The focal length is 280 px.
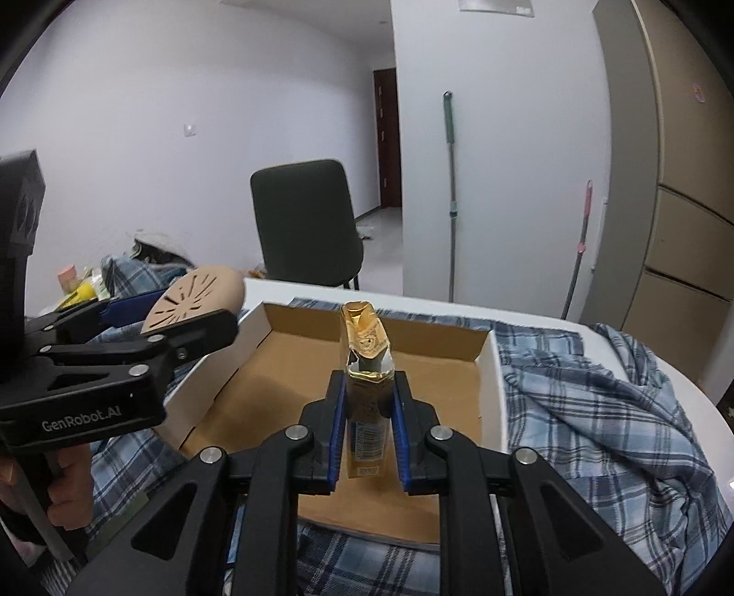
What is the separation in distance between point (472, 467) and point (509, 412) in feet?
0.61

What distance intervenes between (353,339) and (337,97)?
11.153 feet

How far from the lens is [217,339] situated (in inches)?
4.78

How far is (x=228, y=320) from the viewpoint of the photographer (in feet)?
0.42

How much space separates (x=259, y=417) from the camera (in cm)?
21.3

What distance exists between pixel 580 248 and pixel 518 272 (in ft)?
1.57

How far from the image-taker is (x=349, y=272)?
47.25 inches

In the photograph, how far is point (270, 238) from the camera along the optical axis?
102.2 cm

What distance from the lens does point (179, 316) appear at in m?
0.14

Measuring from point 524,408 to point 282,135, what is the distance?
100.03 inches

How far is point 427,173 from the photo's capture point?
1.14m

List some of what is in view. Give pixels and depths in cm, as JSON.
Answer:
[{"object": "cushion", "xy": [197, 294], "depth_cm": 14.9}, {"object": "tray", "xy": [284, 376], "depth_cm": 25.5}, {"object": "gold packet", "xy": [367, 357], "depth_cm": 10.1}]

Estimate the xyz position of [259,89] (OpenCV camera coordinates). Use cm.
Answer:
(-83.6, -170.9, 161.7)

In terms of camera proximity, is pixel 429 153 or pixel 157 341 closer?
pixel 157 341

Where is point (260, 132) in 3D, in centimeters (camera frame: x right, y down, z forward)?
(-82.9, -137.3, 180.5)

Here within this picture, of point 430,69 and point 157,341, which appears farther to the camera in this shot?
point 430,69

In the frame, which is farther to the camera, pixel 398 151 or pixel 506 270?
pixel 398 151

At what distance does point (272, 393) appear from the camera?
238mm
